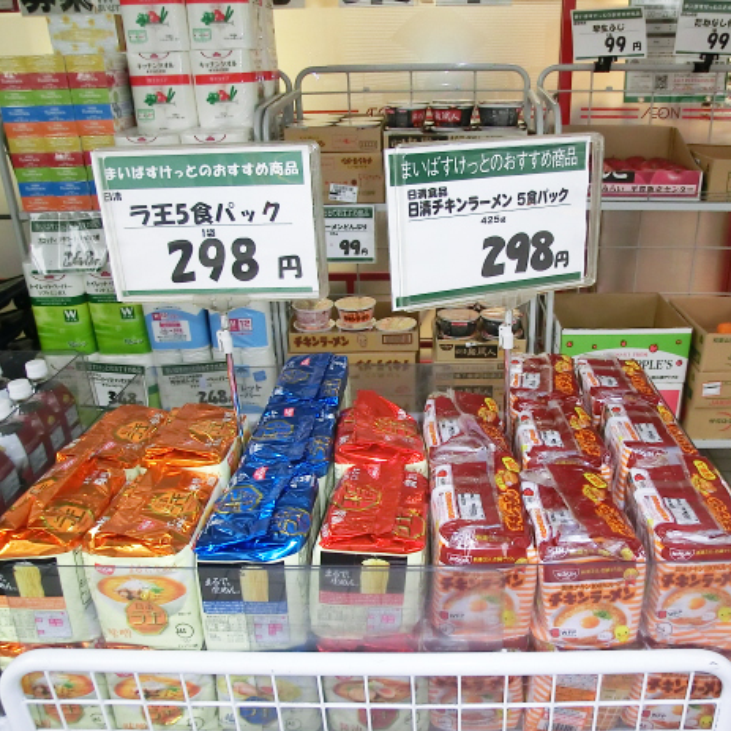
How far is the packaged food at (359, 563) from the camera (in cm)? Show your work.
Opposite edges: (371, 463), (366, 650)
Real span ≈ 24.8 cm
Span in pixels = sqrt((371 - 366)^2 + (650 - 463)^2) = 187 px
Focal length ≈ 700 px
Distance from the camera = focal length * real span / span in pixels = 700 * 24.8 / 187 = 92.8 cm
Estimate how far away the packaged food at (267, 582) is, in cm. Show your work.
Opposite edges: (306, 472), (297, 650)
Real span ≈ 23.9 cm
Span in pixels = sqrt((306 - 297)^2 + (650 - 472)^2) = 178 px
Distance from the camera = focal length * real span / span in pixels = 700 * 23.9 / 178 = 94.0 cm
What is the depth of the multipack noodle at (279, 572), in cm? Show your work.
Opposite edges: (299, 474), (291, 650)
Real span ≈ 23.6 cm
Span in pixels = sqrt((299 - 291)^2 + (650 - 474)^2) = 176 px
Distance from the camera = focal length * real span / span in pixels = 700 * 23.6 / 176 = 93.9 cm
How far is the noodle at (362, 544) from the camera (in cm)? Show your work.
Opposite edges: (373, 463), (365, 650)
Real span ≈ 24.8 cm
Span in pixels = sqrt((373 - 365)^2 + (650 - 463)^2) = 187 px
Distance from the camera = focal length * real span / span in pixels = 700 * 24.8 / 187 = 92.8 cm
